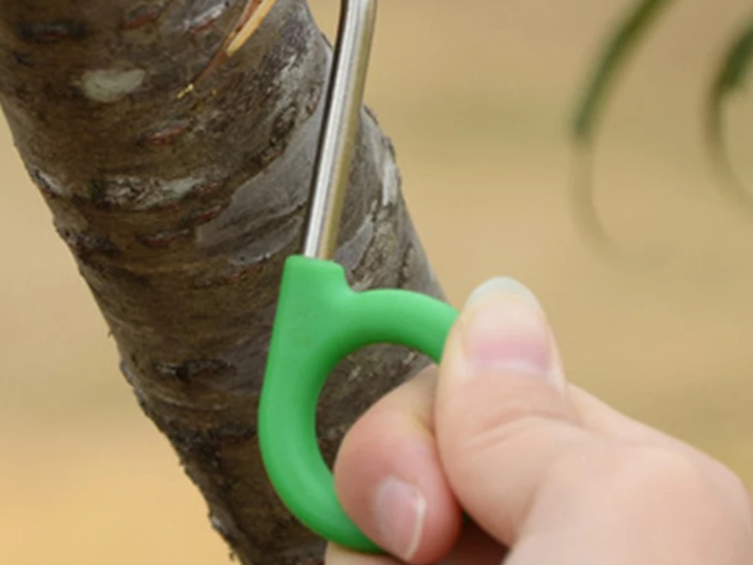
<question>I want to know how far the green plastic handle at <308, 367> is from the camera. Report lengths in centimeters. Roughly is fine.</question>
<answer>39</answer>
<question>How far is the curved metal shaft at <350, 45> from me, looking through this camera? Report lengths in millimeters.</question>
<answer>398</answer>
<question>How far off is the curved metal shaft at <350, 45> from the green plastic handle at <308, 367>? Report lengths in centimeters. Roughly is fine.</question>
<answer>6</answer>
